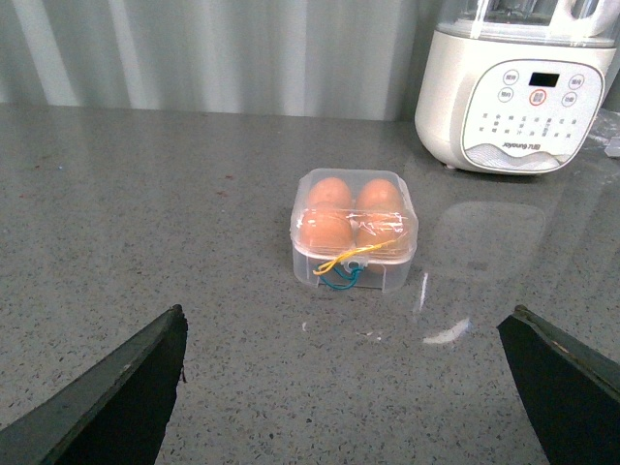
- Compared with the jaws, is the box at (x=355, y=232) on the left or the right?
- Relative to the gripper, the box at (x=355, y=232) is on the right.
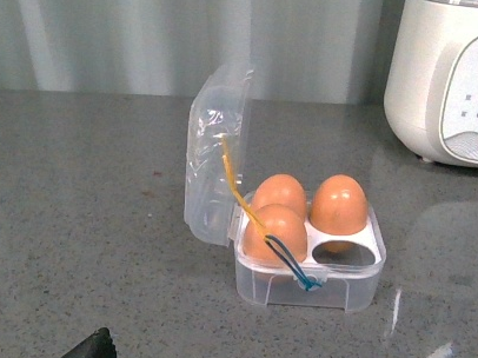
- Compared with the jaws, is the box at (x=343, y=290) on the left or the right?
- Relative to the gripper, the box at (x=343, y=290) is on the right.
